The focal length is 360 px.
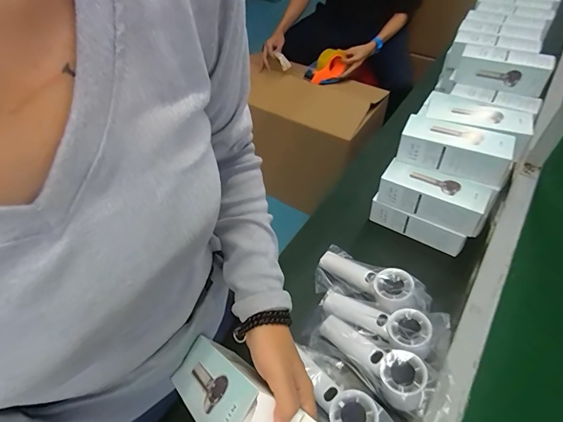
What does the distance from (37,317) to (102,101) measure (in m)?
0.120

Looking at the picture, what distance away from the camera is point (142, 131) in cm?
20.9

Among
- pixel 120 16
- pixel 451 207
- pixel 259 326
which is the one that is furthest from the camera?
pixel 451 207

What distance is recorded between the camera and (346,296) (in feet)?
1.889

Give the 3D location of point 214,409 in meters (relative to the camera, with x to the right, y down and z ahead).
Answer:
(-0.061, 0.181, 0.329)

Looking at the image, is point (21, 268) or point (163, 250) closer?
point (21, 268)

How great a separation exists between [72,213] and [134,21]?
10.6cm

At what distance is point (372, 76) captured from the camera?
1.499m

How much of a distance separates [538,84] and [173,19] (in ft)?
2.611

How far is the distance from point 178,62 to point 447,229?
528mm

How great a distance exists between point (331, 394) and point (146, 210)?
370 millimetres

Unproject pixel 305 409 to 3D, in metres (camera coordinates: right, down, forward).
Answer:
(0.022, 0.184, 0.333)

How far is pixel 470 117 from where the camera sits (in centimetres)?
60.3

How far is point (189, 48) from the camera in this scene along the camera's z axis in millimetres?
213

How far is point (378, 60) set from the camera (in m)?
1.478

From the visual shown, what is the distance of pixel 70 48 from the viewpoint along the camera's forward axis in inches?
6.84

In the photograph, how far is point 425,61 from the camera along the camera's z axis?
1.844 meters

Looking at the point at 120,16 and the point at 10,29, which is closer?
the point at 10,29

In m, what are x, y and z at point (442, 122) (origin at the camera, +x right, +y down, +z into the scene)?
(0.270, -0.147, 0.601)

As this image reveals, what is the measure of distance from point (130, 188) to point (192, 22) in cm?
10.2

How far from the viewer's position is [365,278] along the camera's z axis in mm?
559

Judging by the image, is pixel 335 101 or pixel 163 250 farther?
pixel 335 101

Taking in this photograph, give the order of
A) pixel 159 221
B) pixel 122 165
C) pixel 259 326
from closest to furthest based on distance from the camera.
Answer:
pixel 122 165, pixel 159 221, pixel 259 326
